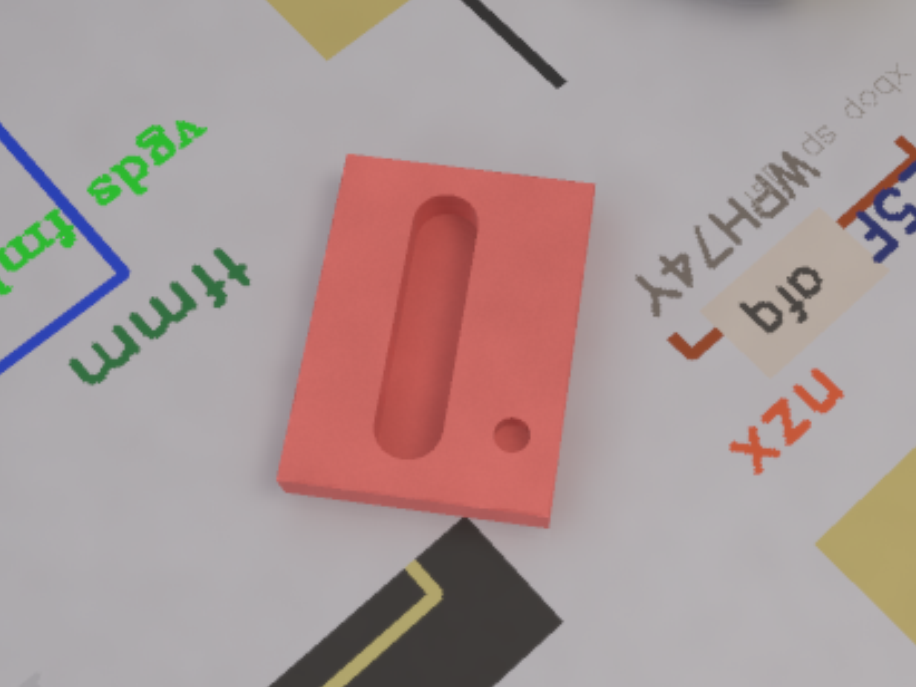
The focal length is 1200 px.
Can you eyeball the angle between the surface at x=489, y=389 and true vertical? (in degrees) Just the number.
90
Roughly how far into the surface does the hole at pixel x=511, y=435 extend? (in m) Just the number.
0.005
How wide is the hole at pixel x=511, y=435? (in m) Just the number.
0.008
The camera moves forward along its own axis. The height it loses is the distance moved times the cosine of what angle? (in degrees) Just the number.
23
